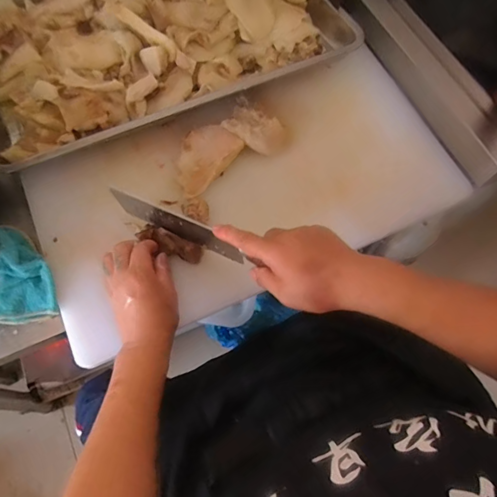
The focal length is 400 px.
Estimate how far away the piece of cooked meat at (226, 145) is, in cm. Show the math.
Endpoints: (178, 182), (282, 124)
True span ≈ 17.8 cm
Span in the image = √((282 − 178)² + (182 − 124)²) = 119 px
Distance from the camera = focal length × true span / span in the image = 400 × 17.8 / 119 = 59.8 cm
